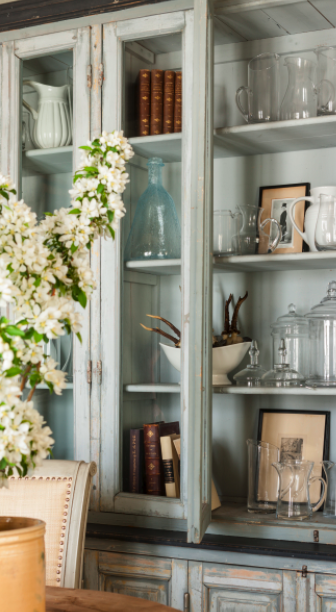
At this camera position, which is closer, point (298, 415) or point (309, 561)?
point (309, 561)

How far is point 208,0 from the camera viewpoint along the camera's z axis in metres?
1.75

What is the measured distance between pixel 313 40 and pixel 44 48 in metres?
0.95

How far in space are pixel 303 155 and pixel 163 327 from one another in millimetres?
823

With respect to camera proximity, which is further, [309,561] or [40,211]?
[40,211]

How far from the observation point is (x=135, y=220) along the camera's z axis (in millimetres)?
1990

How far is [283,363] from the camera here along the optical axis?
79.4 inches

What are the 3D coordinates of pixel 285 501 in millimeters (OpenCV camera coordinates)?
(353, 587, 1831)

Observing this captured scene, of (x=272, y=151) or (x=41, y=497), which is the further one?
(x=272, y=151)

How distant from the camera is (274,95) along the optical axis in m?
2.00

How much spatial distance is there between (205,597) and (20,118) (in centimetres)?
170

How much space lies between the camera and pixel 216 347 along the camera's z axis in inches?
80.0

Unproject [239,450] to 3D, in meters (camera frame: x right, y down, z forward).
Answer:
(0.26, 0.52, 2.21)

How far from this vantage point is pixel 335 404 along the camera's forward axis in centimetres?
210

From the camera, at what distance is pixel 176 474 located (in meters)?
1.91

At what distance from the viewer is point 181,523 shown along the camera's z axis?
1.87 metres

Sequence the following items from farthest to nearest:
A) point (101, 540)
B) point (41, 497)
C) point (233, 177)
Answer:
point (233, 177)
point (101, 540)
point (41, 497)

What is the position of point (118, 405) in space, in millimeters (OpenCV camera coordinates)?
(-161, 324, 1985)

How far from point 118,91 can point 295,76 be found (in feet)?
1.91

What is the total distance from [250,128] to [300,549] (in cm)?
126

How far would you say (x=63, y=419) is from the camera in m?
2.06

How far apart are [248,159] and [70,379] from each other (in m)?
1.03

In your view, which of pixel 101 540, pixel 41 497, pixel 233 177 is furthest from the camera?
pixel 233 177
